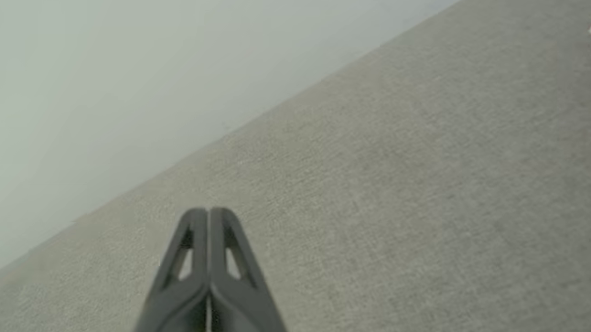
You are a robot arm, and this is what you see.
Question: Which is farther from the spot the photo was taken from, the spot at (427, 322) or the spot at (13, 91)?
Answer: The spot at (13, 91).

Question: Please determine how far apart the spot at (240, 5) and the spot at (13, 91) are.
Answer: 0.362 metres.

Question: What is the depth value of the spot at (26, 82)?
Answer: 0.617 metres.

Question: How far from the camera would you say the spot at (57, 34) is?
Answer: 0.591 metres.

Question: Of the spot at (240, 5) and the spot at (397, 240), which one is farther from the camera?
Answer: The spot at (240, 5).

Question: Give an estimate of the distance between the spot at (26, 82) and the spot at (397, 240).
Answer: 0.604 metres.

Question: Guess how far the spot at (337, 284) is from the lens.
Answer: 0.247 metres.

